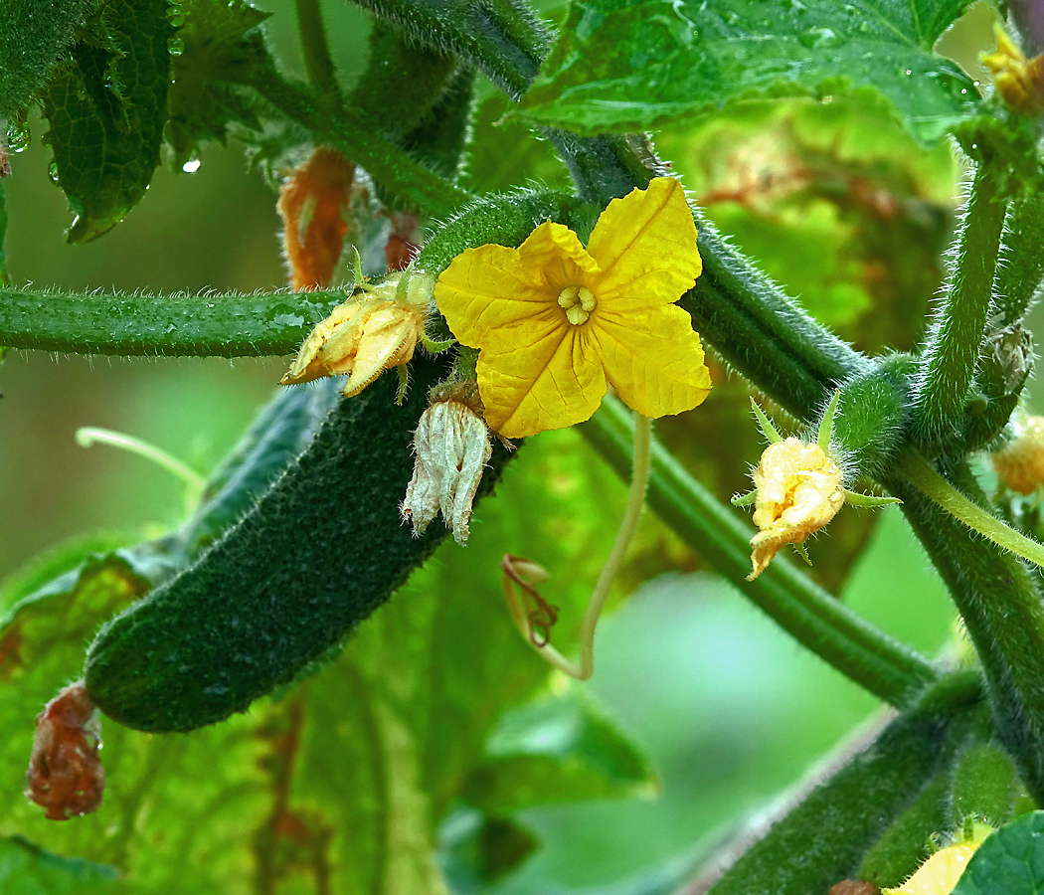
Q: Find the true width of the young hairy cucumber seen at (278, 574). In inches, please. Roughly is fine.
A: 1 inch
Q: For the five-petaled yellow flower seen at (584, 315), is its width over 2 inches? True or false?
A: false
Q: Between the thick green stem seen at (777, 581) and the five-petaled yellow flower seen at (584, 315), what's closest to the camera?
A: the five-petaled yellow flower
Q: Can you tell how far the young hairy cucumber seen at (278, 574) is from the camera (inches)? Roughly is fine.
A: 15 inches
